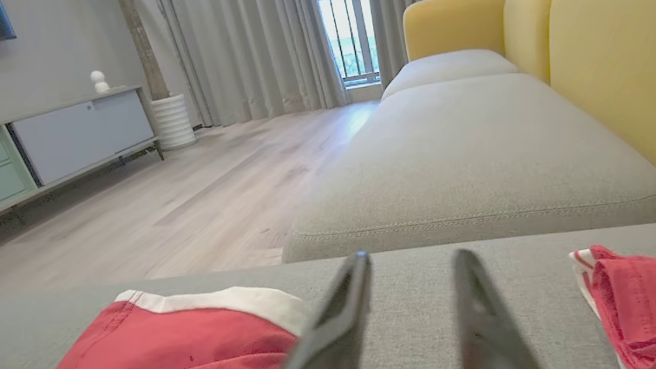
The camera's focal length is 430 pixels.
(1) distance camera point (51, 248)
In cm, please. Roughly is fine. Answer in a sentence.
Solution: The estimated depth of point (51, 248) from the camera is 189 centimetres.
(2) Point (531, 185): more than 25 centimetres from the lens or not? Yes or no?
Solution: Yes.
(3) How far does point (548, 251) lie from the point of view of this shot? In cm, please. Roughly is fine. Answer in a sentence.
Solution: In camera coordinates, point (548, 251) has a depth of 34 centimetres.
(4) Tell me how far into the scene point (95, 16) sits, measured from the camera. In cm, please. Roughly is fine. Answer in a sentence.
Solution: Seen from the camera, point (95, 16) lies at a depth of 320 centimetres.
(5) What distance separates point (209, 119) from the camera? In cm, please. Roughly is fine. Answer in a sentence.
Solution: Point (209, 119) has a depth from the camera of 409 centimetres.
(6) I'd like to know which is nearer the camera: point (399, 117) or point (200, 341). Answer in a sentence.
Solution: Looking at point (399, 117) and point (200, 341), what sits nearer the lens is point (200, 341).
